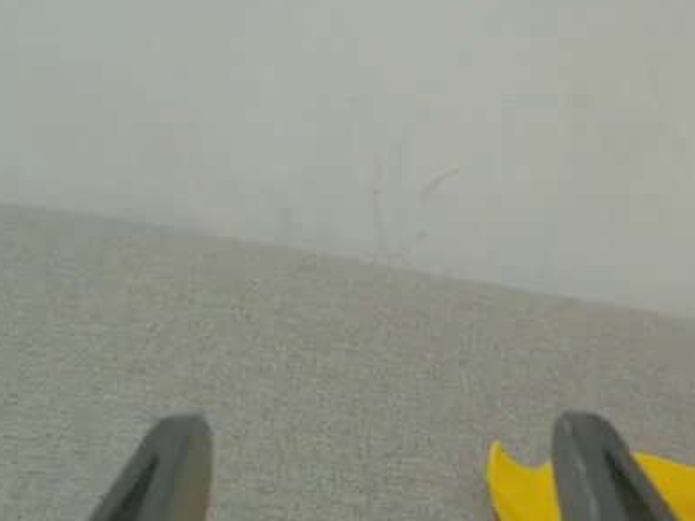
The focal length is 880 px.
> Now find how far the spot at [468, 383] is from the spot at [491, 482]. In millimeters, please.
68 mm
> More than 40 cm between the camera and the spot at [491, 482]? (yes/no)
no
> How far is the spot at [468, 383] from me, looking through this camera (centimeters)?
32.8 cm
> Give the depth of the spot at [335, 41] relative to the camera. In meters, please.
0.537 m
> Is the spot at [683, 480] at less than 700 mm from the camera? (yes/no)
yes
